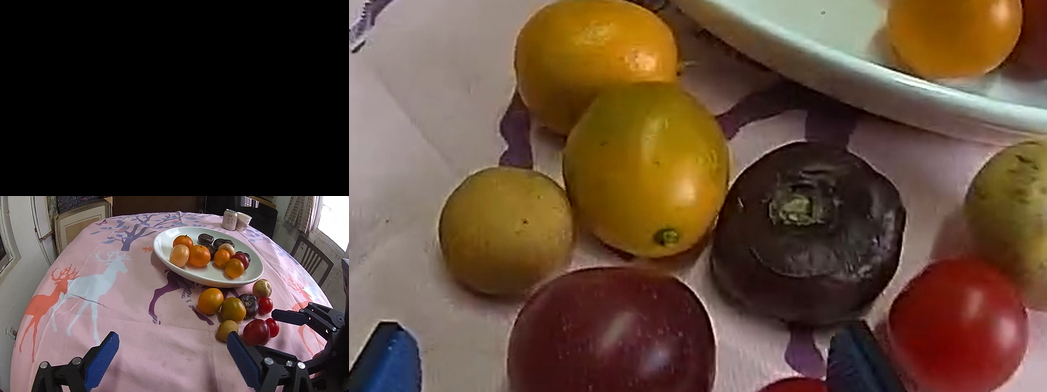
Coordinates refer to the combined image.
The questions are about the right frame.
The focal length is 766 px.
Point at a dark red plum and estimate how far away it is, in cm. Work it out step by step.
Location: (611, 367)
Endpoints: (506, 374), (715, 374)
Apparent span = 715 - 506 = 209 px
Real span: about 3.6 cm
Depth = focal length * real span / apparent span = 766 * 3.6 / 209 = 13.2 cm
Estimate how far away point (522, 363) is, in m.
0.13
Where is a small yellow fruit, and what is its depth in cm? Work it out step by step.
Location: (504, 230)
Endpoints: (447, 271), (561, 190)
Apparent span = sqrt((561 - 447)^2 + (271 - 190)^2) = 140 px
Real span: about 3.0 cm
Depth = focal length * real span / apparent span = 766 * 3.0 / 140 = 16.4 cm
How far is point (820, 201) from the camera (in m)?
0.16
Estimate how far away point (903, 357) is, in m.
0.15
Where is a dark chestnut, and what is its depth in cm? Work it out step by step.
Location: (805, 232)
Endpoints: (721, 210), (898, 260)
Apparent span = sqrt((898 - 721)^2 + (260 - 210)^2) = 184 px
Real span: about 4.0 cm
Depth = focal length * real span / apparent span = 766 * 4.0 / 184 = 16.7 cm
